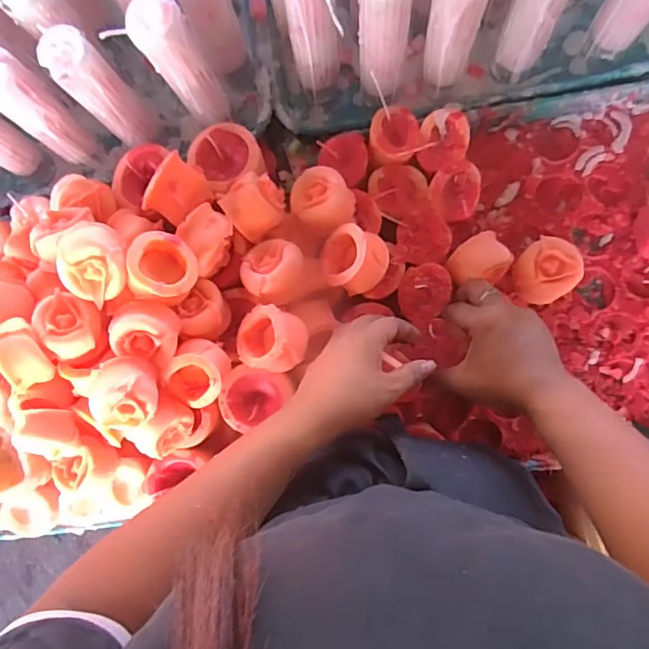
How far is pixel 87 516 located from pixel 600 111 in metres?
0.62

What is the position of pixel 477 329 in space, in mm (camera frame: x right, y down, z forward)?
(129, 7, 457)

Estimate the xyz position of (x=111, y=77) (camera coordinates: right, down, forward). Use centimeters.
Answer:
(-18.0, -20.5, 46.8)

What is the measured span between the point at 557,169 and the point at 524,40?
118 mm

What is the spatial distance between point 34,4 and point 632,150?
53.2 cm

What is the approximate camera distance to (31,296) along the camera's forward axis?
18.04 inches

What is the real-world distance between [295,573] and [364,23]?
41.8cm

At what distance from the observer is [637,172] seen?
53.2 centimetres

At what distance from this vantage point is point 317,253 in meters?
0.51

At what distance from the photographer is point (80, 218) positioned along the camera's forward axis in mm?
448

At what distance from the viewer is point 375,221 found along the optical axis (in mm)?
508

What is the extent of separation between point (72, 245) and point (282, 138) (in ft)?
0.84

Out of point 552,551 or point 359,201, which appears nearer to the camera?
point 552,551

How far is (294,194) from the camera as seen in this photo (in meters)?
0.49

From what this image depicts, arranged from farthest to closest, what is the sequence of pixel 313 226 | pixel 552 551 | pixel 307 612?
pixel 313 226 → pixel 552 551 → pixel 307 612

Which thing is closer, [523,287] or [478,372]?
[478,372]

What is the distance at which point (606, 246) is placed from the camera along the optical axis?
20.88 inches

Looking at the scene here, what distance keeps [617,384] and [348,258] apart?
0.944 feet

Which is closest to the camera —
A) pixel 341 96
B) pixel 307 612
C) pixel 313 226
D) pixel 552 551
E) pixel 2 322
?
pixel 307 612

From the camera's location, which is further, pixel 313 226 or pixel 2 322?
pixel 313 226

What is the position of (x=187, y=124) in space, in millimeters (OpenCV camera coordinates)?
(-148, -210, 592)

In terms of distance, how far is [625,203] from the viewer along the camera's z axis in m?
0.53

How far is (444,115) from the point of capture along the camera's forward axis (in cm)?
51.1
